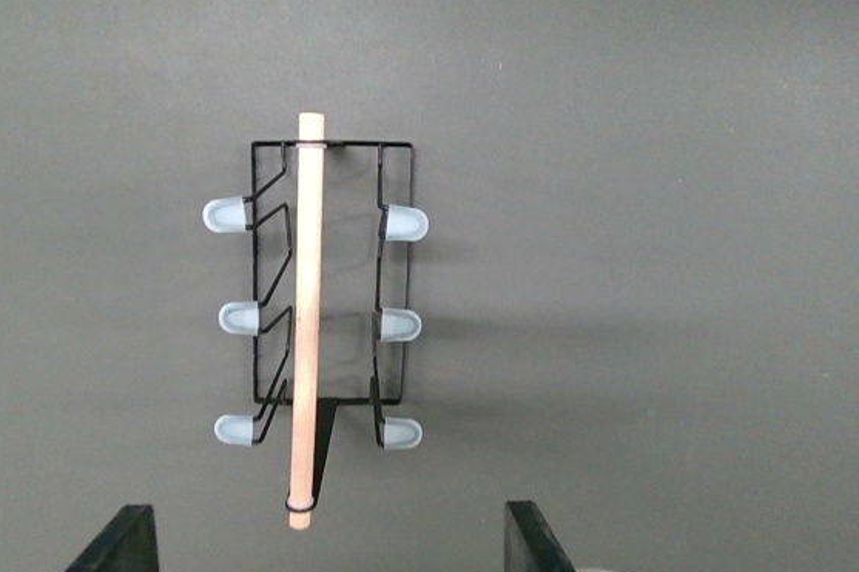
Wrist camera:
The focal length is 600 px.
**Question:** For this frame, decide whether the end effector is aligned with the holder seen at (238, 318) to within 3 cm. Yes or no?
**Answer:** No.

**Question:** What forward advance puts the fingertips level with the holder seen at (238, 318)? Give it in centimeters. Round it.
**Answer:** 20 cm.

